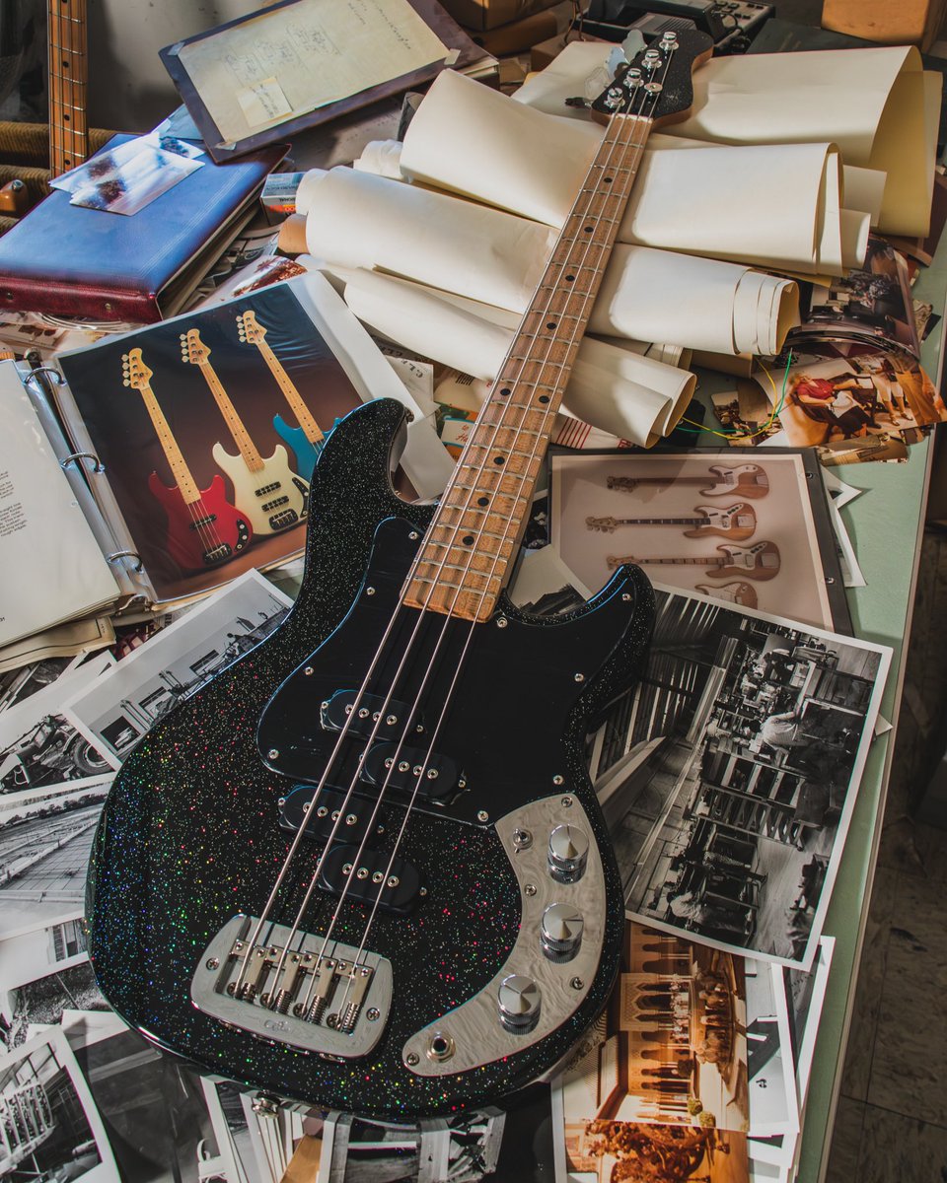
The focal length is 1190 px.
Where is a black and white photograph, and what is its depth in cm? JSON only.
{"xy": [735, 773], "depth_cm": 94.8}
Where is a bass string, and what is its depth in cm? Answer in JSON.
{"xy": [336, 747], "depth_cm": 87.0}
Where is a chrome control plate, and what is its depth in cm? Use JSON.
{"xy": [527, 953], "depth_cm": 78.4}
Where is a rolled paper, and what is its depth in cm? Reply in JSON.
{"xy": [663, 191], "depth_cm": 122.5}
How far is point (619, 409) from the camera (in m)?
1.11
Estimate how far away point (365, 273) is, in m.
1.22
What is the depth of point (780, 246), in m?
1.17
